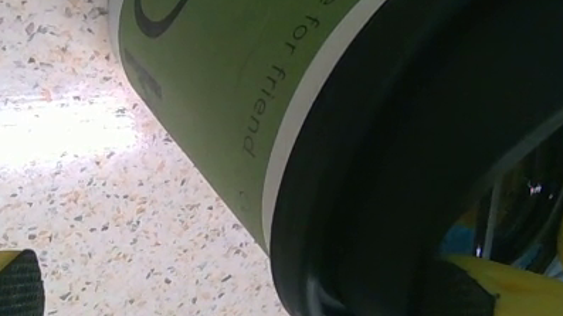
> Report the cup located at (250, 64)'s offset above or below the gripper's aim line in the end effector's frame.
up by 0.028 meters
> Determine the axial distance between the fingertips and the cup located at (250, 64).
0.026 meters
